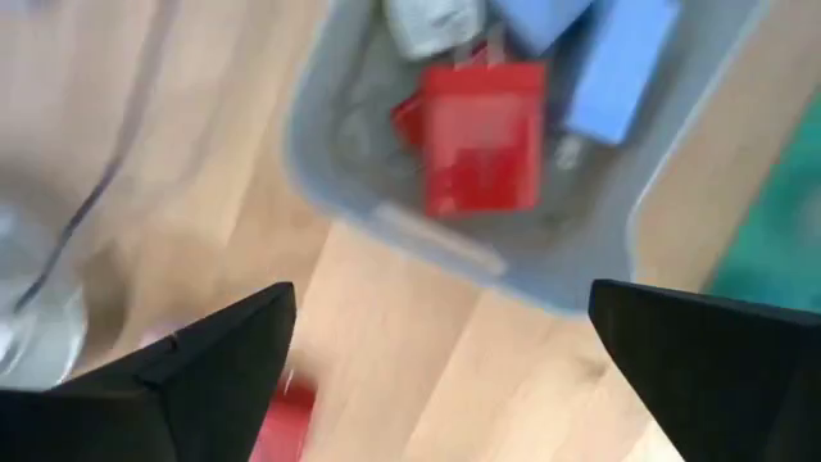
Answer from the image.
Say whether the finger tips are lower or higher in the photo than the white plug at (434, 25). lower
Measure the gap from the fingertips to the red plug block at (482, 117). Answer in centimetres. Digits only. 8.5
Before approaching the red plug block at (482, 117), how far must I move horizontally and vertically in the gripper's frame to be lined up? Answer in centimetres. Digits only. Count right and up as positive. [1.8, 4.0]
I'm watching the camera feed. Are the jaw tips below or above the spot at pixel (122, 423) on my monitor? above
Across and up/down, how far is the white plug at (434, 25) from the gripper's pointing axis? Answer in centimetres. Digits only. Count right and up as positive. [-0.1, 7.3]
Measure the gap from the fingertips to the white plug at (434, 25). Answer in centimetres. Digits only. 10.5
